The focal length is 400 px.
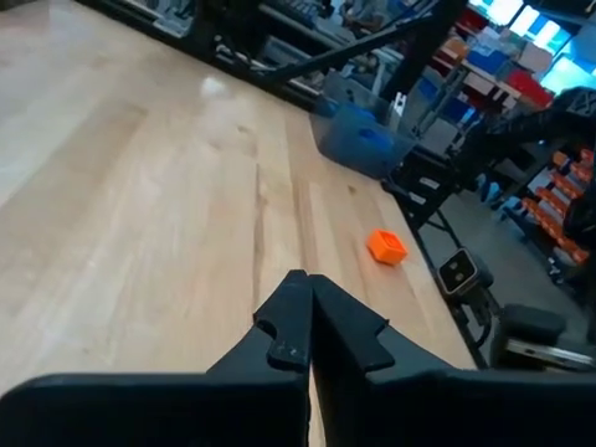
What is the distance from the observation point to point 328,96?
2.458 ft

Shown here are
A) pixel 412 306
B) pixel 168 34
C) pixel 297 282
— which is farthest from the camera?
pixel 168 34

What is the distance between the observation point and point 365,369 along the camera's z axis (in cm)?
6.1

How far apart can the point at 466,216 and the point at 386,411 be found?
3.679 meters

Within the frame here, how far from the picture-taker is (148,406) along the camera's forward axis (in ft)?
0.112

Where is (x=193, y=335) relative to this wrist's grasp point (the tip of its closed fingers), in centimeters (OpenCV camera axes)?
(-7.2, 5.4, 15.0)

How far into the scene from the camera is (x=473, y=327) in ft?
1.496

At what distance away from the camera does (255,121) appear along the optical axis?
2.010ft

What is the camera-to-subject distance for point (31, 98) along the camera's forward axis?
0.371m

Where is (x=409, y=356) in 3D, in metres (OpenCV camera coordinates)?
(0.017, 0.021, 0.064)

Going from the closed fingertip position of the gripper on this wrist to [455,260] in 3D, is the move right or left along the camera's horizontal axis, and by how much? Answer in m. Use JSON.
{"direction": "right", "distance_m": 0.178}

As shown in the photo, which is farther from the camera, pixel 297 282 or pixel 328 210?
pixel 328 210

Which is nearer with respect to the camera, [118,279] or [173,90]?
[118,279]

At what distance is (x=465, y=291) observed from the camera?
455mm

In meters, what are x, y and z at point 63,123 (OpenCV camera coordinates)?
(-0.223, -0.095, 0.366)

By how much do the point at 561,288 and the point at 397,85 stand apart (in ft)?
10.206

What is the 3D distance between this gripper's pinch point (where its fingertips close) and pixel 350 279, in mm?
301

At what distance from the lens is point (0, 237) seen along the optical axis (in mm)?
240

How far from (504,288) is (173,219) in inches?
108.58

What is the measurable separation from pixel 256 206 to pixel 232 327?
0.169 m

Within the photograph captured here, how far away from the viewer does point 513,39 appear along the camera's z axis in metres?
3.700

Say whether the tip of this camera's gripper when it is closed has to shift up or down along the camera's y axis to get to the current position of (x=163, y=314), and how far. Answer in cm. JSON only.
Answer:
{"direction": "down", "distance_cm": 4.0}

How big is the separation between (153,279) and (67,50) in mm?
387

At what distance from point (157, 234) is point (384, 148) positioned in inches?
16.79

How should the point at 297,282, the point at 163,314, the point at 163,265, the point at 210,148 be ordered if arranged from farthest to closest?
1. the point at 210,148
2. the point at 163,265
3. the point at 163,314
4. the point at 297,282

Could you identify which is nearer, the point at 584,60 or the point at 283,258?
the point at 283,258

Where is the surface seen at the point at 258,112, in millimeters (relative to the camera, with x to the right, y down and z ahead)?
(-65, -179, 648)
